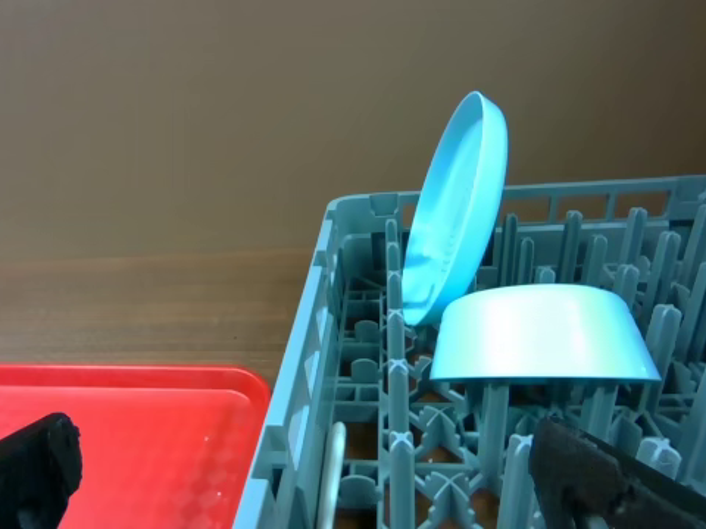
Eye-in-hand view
| depth at point 544,360 | 9.4 inches |
| rack position in the image | 316,353 |
| point 230,375 depth estimate | 15.2 inches |
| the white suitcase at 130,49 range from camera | white suitcase not visible |
